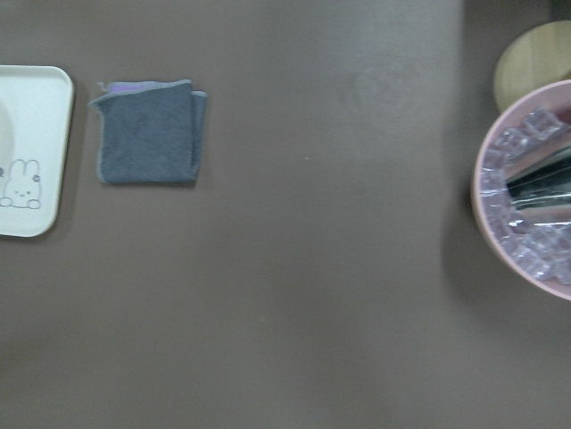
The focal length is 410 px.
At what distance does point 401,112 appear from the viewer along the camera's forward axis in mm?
481

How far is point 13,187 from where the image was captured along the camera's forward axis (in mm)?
531

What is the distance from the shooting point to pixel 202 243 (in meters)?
0.491

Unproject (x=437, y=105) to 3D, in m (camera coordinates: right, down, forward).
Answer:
(0.174, -0.124, 0.476)

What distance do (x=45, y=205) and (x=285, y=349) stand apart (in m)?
0.349

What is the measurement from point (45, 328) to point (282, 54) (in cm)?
44.4

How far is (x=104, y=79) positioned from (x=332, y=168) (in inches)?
12.54

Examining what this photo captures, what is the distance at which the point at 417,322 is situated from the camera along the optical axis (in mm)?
449

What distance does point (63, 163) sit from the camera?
52.7 cm

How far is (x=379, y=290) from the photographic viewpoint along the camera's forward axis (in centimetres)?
45.8

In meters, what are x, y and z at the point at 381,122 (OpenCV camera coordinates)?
(0.111, -0.105, 0.482)

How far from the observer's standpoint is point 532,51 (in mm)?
461

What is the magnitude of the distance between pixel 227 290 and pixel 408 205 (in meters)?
0.229

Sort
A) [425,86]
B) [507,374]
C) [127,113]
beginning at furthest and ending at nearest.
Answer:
1. [127,113]
2. [425,86]
3. [507,374]

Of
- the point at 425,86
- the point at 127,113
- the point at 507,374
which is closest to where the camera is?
the point at 507,374

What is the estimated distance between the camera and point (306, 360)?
1.506ft

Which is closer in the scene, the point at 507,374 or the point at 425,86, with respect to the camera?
the point at 507,374

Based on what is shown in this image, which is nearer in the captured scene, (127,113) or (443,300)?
(443,300)

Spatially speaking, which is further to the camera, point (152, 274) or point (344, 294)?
point (152, 274)

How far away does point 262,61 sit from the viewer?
1.677 feet

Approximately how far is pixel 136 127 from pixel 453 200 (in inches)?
15.21

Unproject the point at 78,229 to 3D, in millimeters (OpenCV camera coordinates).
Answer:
(-259, 20, 514)

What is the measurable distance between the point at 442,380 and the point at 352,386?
0.095m
